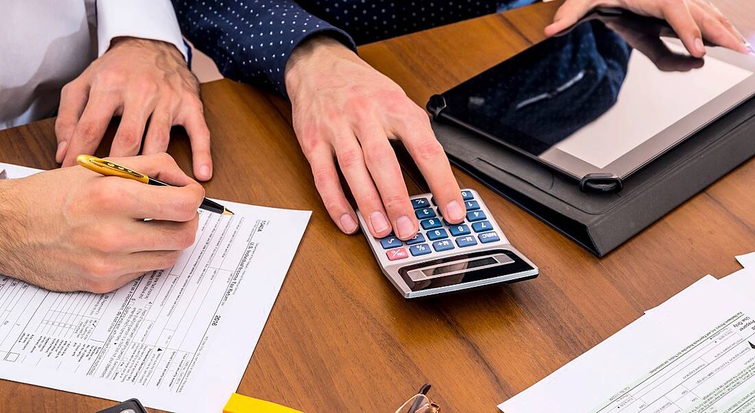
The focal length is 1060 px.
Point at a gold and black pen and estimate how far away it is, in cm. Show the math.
Position in the image: (136, 175)
Opposite edges: (77, 156), (232, 212)
Size in the image = √((232 − 77)² + (212 − 156)²) = 165 px
Actual size ≈ 12.0 cm
Distance from the camera = focal length × actual size / size in the image = 1060 × 12.0 / 165 = 77.1 cm
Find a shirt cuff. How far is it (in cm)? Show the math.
Position in the image: (298, 40)
Opposite edges: (268, 77), (340, 29)
Size in the image = √((340 − 268)² + (77 − 29)²) = 87 px
Actual size ≈ 8.0 cm
Distance from the camera = focal length × actual size / size in the image = 1060 × 8.0 / 87 = 97.5 cm
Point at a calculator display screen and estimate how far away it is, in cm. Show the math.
Position in the image: (463, 269)
Opposite edges: (401, 278), (528, 264)
Size in the image = √((528 − 401)² + (278 − 264)²) = 128 px
Actual size ≈ 9.5 cm
Distance from the camera = focal length × actual size / size in the image = 1060 × 9.5 / 128 = 78.7 cm
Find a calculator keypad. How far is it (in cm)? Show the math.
Position in the image: (442, 230)
Opposite edges: (381, 244), (487, 219)
Size in the image = √((487 − 381)² + (244 − 219)²) = 109 px
Actual size ≈ 8.5 cm
Distance from the camera = focal length × actual size / size in the image = 1060 × 8.5 / 109 = 82.7 cm
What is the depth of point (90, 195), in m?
0.77
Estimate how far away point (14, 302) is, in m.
0.78
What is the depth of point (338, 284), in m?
0.80
